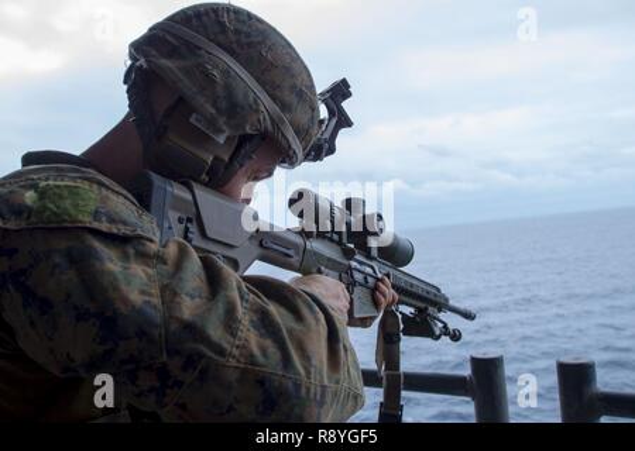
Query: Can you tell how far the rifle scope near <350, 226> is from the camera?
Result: 153.9 cm.
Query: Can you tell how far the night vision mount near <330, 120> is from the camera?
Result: 133.7 cm.
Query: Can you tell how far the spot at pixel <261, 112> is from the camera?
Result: 97.4 cm.
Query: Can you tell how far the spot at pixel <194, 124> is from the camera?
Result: 94.7 cm.
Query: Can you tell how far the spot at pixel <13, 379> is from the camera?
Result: 85.3 cm.
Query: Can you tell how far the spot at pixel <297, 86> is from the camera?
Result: 101.1 cm.
